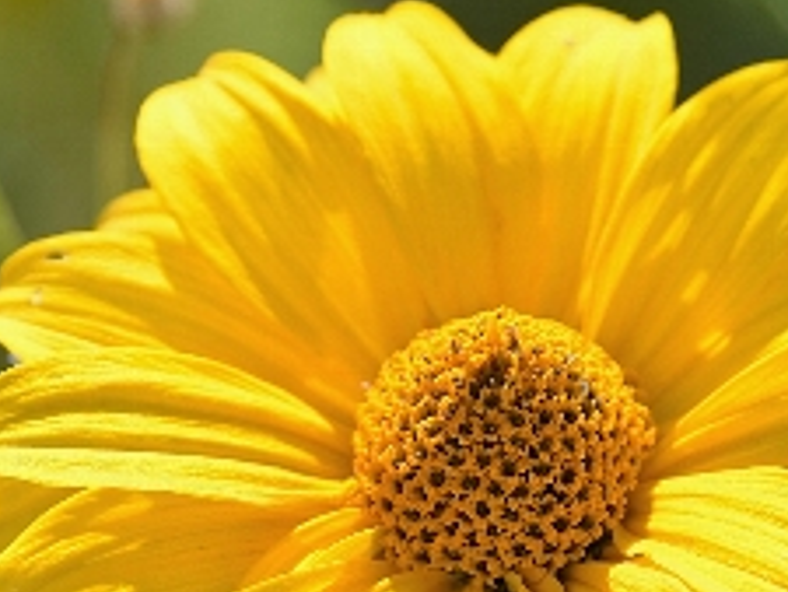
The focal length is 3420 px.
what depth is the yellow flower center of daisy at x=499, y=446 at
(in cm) about 20.1 cm
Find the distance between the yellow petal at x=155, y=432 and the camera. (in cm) about 19.3 cm
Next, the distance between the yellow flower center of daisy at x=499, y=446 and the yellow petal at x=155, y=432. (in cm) about 2.1 cm
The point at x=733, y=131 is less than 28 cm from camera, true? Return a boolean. true
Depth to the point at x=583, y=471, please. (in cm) about 20.1 cm
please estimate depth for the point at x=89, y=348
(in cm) about 19.7 cm
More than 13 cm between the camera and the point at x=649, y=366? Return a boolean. true
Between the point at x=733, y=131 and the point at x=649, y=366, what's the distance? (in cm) about 1.5 cm
